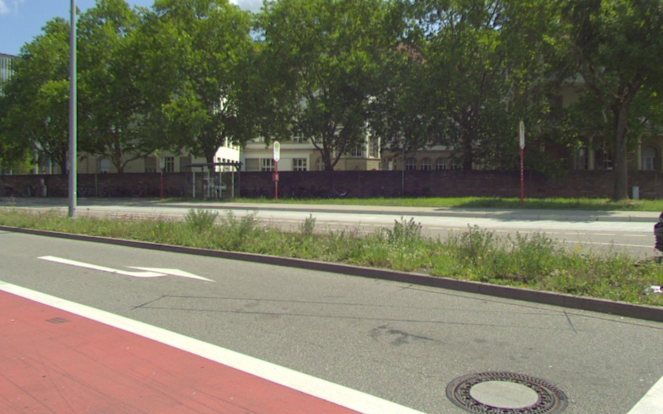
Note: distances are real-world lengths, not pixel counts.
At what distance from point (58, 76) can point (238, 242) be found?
44.0 metres

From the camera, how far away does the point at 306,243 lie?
31.7 feet

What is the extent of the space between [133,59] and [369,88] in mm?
20124

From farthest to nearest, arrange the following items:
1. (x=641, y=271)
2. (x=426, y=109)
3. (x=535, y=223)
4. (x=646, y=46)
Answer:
(x=426, y=109)
(x=646, y=46)
(x=535, y=223)
(x=641, y=271)

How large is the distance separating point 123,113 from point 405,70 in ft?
77.5

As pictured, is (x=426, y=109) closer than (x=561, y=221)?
No

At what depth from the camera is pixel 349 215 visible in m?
24.5

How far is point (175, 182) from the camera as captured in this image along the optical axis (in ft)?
162

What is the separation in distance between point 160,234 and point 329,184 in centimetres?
3274

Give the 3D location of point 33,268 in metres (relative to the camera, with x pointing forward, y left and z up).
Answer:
(9.42, 4.96, -0.98)

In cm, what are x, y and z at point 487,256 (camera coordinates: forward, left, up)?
(789, -224, -69)

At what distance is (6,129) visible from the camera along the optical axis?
51.7 metres

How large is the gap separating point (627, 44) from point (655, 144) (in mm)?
37006

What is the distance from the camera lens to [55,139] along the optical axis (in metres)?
49.4

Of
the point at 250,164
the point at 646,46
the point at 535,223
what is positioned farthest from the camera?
the point at 250,164

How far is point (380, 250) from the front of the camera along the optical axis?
8199 mm

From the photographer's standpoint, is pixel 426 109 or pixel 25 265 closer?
pixel 25 265

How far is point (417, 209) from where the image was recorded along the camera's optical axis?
24694mm

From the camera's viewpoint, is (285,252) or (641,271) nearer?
(641,271)

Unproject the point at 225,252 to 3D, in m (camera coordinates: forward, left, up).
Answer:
(9.84, 1.87, -0.77)

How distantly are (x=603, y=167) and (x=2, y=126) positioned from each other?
2200 inches

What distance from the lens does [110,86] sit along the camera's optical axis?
1729 inches

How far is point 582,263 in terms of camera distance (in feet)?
23.7
